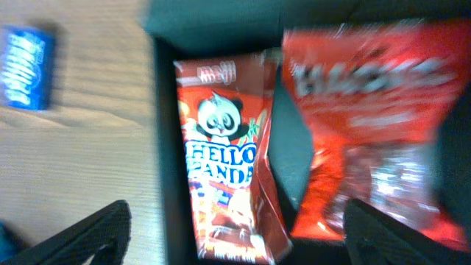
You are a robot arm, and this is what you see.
<question>Which arrow key, left or right, moves a cursor on this image from the red packet @ (377,78) toward the blue packet @ (28,52)?</question>
<answer>left</answer>
<question>To make space for a caption beside the blue packet @ (28,52), away from the red packet @ (377,78), should the image be padded on the left or right edge?</question>
<answer>left</answer>
